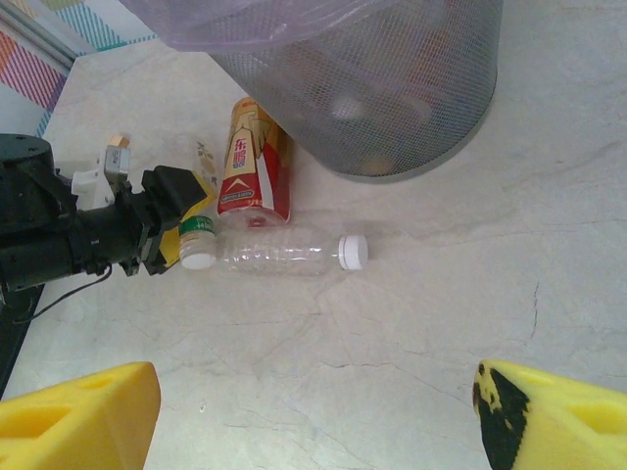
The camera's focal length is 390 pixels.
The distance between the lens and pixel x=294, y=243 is 0.39m.
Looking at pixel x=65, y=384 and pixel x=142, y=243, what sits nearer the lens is pixel x=65, y=384.
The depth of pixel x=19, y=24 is 0.71m.
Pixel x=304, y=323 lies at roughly 0.38m from the camera.
